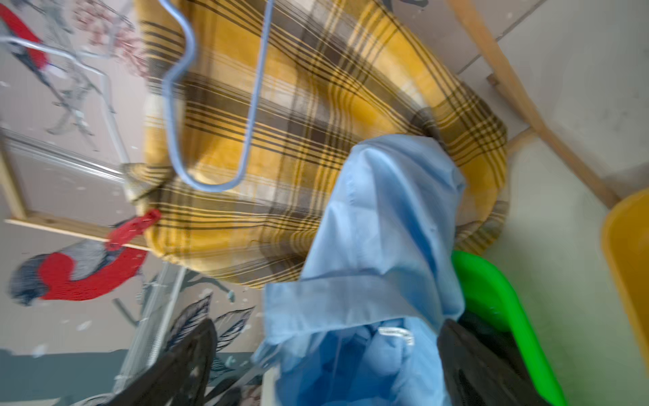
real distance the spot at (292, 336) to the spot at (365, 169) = 16.1 centimeters
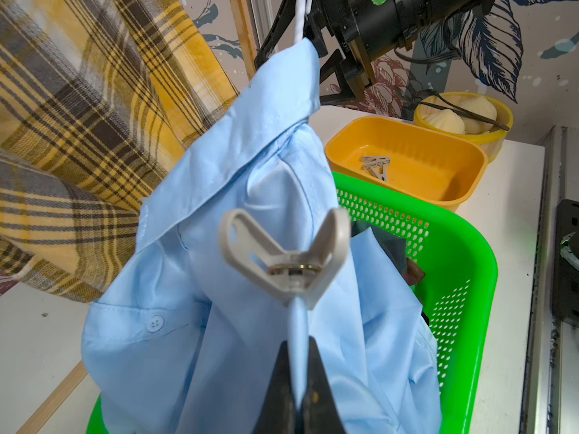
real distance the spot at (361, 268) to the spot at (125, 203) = 24.7 centimeters
